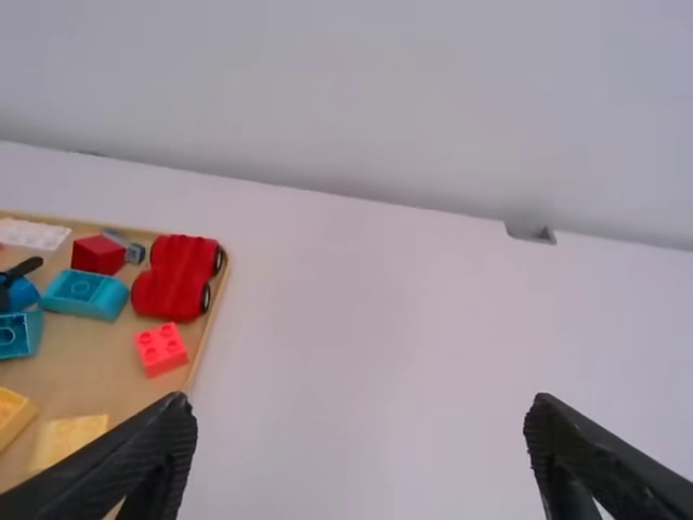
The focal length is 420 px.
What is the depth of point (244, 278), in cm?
41.9
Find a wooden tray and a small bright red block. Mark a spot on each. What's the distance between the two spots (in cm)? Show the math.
Wooden tray: at (99, 374), depth ≈ 32.9 cm
Small bright red block: at (164, 347), depth ≈ 33.3 cm
Difference in the image plane ≈ 5.4 cm
Depth difference = 33.3 − 32.9 = 0.4 cm
Straight-line distance = √(difference in the image plane² + depth difference²) = √(5.4² + 0.4²) = 5.4 cm
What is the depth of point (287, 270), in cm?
43.7
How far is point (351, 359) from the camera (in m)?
0.376
